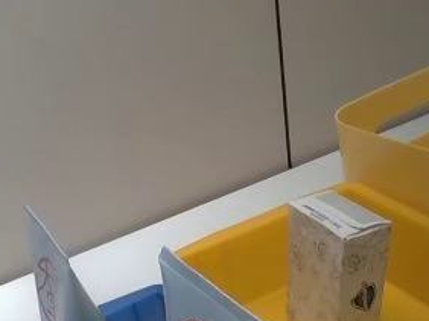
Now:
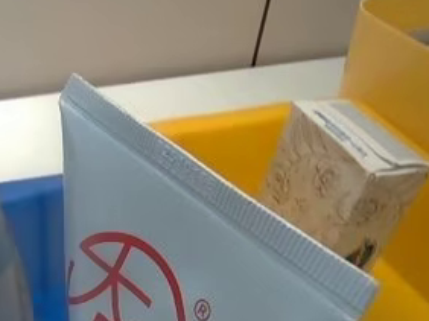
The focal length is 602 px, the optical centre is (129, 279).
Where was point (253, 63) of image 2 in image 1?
[289, 166]
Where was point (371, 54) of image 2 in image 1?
[352, 148]
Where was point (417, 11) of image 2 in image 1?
[391, 102]
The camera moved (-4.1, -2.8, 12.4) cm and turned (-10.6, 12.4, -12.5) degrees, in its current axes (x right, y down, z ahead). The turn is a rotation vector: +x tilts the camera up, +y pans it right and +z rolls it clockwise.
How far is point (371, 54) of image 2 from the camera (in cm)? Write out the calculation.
In image 1: (352, 148)
Lens distortion: small
With the camera's turn undone = (352, 148) rotated by (10.6, -12.4, 12.5) degrees = (255, 76)
Shift in x = 255 - 371 = -116 px
Pixels from centre = 255 - 129 = 126 px
Depth = (focal length * move right - pixels from centre * move ahead) / shift = (602 * (-4.1) - 126 * 12.4) / (-116) = (-2468.2 - 1562.4) / (-116) = -4030.6 / (-116) = 34.7 cm
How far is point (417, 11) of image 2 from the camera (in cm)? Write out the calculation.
In image 1: (391, 102)
Lens distortion: small
With the camera's turn undone = (391, 102) rotated by (10.6, -12.4, 12.5) degrees = (302, 40)
Shift in x = 302 - 417 = -115 px
Pixels from centre = 302 - 129 = 173 px
Depth = (focal length * move right - pixels from centre * move ahead) / shift = (602 * (-4.1) - 173 * 12.4) / (-115) = (-2468.2 - 2145.2) / (-115) = -4613.4 / (-115) = 40.1 cm
